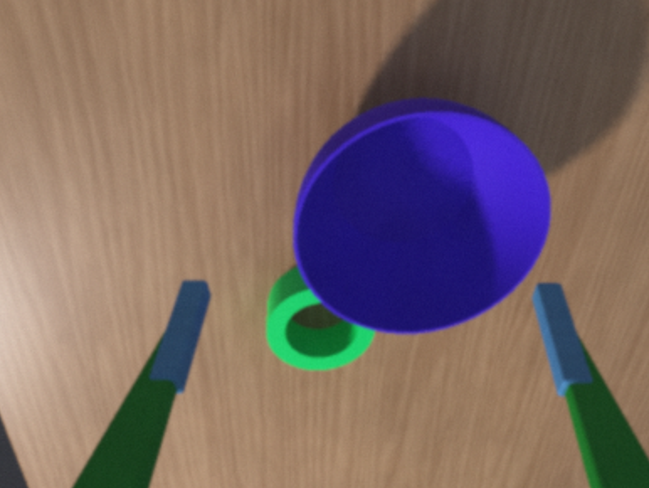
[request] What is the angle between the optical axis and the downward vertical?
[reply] 34 degrees
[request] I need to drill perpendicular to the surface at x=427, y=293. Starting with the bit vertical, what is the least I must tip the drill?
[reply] 74 degrees
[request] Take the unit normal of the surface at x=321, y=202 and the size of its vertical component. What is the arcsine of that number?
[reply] 36 degrees
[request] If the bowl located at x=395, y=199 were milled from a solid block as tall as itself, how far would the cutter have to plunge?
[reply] 40mm
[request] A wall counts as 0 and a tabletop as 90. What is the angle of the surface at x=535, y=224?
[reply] 4 degrees
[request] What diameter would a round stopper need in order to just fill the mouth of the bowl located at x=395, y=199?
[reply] 88mm
